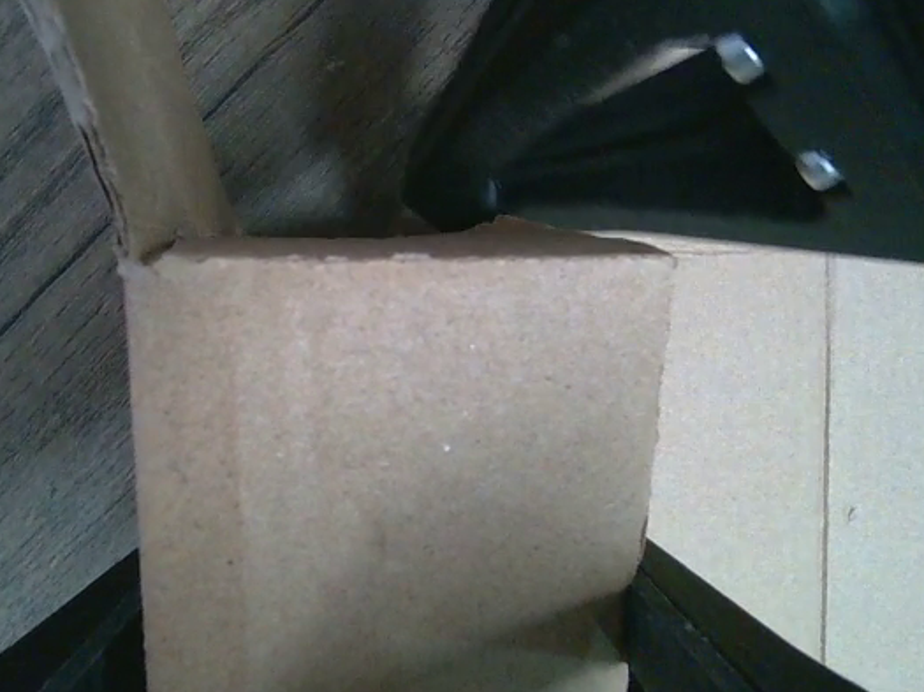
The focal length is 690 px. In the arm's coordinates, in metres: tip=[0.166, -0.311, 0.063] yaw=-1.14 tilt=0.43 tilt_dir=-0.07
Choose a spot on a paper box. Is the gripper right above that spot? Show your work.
Paper box: at (393, 434)
Going straight down, the gripper lands at: (395, 558)
Gap right in the image ≈ -0.007 m
Gap up in the image ≈ 0.025 m
Image right, in the arm's axes = (cos(yaw), sin(yaw)) = (cos(-1.14), sin(-1.14)) = (0.418, -0.909)
Image up, in the arm's axes = (-sin(yaw), cos(yaw)) = (0.909, 0.418)
Move = gap right * image right + gap up * image up = -0.007 * (0.418, -0.909) + 0.025 * (0.909, 0.418) = (0.020, 0.017) m
Target = tip + move = (0.166, -0.311) + (0.020, 0.017) = (0.186, -0.294) m
Distance to move = sqrt(0.020^2 + 0.017^2) = 0.026 m
Lined up (within 0.02 m)? 0.026 >= 0.02, so no
